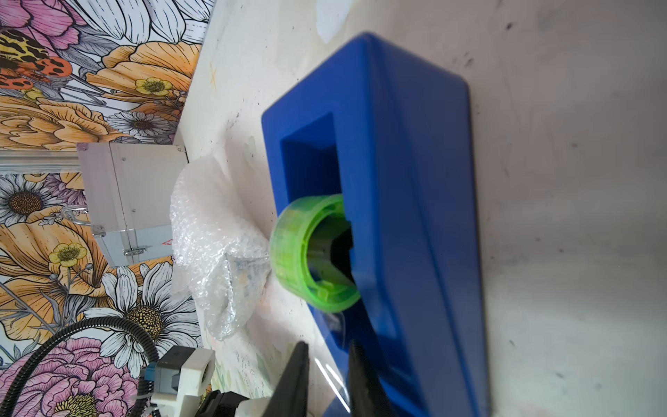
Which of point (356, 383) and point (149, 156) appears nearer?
point (356, 383)

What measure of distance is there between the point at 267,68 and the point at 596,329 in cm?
25.7

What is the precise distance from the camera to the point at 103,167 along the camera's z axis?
39.7 centimetres

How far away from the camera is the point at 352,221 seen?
72mm

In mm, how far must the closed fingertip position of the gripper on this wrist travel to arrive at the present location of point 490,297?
76

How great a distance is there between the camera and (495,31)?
3.54 inches

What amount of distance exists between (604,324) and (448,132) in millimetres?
81

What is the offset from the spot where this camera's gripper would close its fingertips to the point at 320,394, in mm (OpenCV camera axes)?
(-8, 122, 146)

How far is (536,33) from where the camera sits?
82 millimetres

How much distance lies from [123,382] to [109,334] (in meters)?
0.12

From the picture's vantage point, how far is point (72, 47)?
336 millimetres

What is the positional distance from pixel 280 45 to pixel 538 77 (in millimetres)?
180

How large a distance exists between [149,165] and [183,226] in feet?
0.99

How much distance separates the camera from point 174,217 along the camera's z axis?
0.814 feet

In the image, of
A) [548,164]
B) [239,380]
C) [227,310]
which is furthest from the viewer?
[239,380]

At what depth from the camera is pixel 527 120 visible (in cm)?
8.7

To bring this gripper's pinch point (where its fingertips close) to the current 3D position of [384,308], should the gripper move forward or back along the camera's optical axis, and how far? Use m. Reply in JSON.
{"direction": "back", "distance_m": 0.022}

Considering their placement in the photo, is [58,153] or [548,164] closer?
[548,164]

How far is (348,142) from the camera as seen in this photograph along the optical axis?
0.07m

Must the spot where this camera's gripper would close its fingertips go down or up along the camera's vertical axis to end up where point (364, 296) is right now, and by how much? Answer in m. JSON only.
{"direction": "up", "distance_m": 0.026}

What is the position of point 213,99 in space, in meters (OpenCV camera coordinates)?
(-0.159, -0.150, 0.325)

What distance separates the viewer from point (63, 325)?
56.5 cm

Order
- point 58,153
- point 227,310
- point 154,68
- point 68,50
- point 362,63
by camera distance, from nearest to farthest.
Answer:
point 362,63 < point 227,310 < point 68,50 < point 154,68 < point 58,153

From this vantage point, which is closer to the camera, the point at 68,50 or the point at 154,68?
the point at 68,50

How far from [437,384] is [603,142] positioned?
9.4cm

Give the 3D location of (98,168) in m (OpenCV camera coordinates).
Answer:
(-0.387, -0.075, 0.393)

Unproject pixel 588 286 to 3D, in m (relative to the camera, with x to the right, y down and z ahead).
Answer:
(0.091, 0.023, 0.082)
